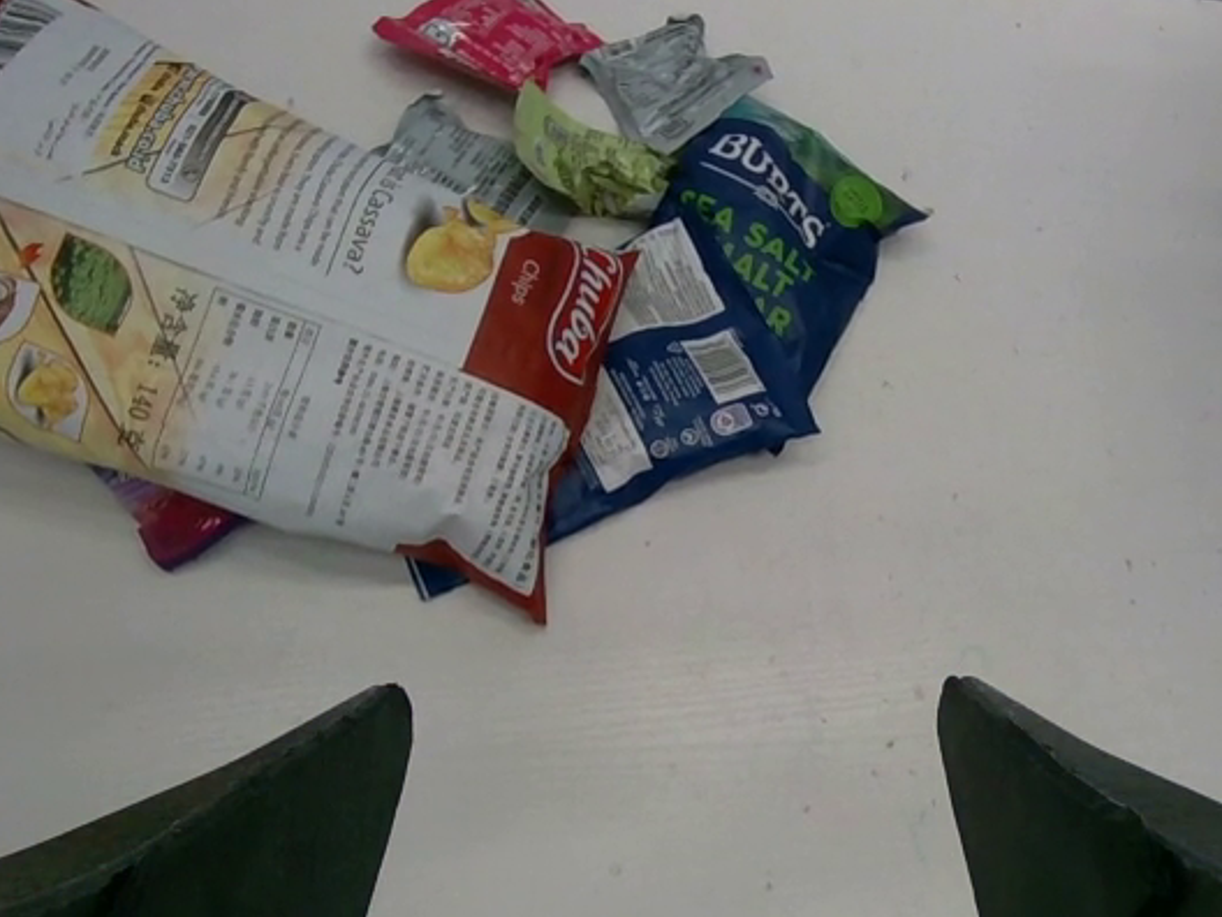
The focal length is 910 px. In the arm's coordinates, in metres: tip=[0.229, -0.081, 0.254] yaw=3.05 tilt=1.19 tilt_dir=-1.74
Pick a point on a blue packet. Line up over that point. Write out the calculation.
Blue packet: pixel (697, 390)
Spot straight below the gripper: (584, 798)
Gap right in the image ≈ 0.041 m
Gap up in the image ≈ 0.183 m
Image right, in the arm's axes = (cos(yaw), sin(yaw)) = (cos(3.05), sin(3.05)) = (-0.996, 0.091)
Image up, in the arm's axes = (-sin(yaw), cos(yaw)) = (-0.091, -0.996)
Move = gap right × image right + gap up × image up = 0.041 × (-0.996, 0.091) + 0.183 × (-0.091, -0.996) = (-0.057, -0.179) m
Target = tip + move = (0.229, -0.081) + (-0.057, -0.179) = (0.172, -0.260) m
Length of the move = √((-0.057)² + (-0.179)²) = 0.188 m
Lined up before moving (within 0.02 m)? 0.188 ≥ 0.02, so no
